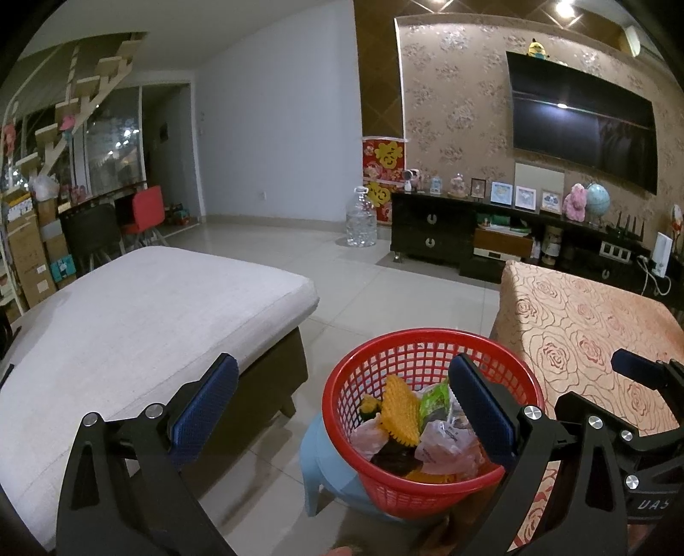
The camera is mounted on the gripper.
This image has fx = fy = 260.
Q: Looking at this photo, what's the depth of the spot at pixel (151, 253)?
(1) 7 feet
(2) 4 feet
(3) 1 foot
(4) 2 feet
A: 4
Q: farther from camera: the spot at pixel (188, 203) than the pale blue stool at (318, 466)?
(1) Yes
(2) No
A: 1
Q: Which one is more distant from the lens: the spot at pixel (160, 220) or the spot at pixel (532, 223)?
(1) the spot at pixel (160, 220)
(2) the spot at pixel (532, 223)
A: 1
